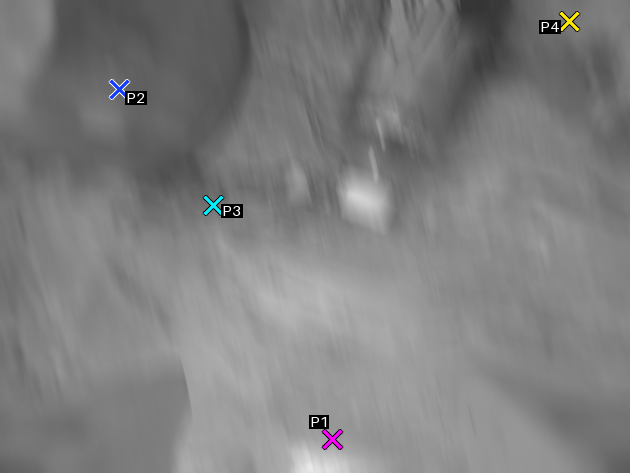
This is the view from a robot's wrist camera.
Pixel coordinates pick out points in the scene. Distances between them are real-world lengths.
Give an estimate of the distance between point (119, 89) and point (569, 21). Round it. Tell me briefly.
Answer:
Best guess: 0.28 m.
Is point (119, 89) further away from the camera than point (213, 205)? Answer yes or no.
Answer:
No.
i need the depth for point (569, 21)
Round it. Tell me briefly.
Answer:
Somewhere near 0.22 m.
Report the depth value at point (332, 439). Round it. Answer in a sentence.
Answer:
Point (332, 439) sits about 0.25 m away.
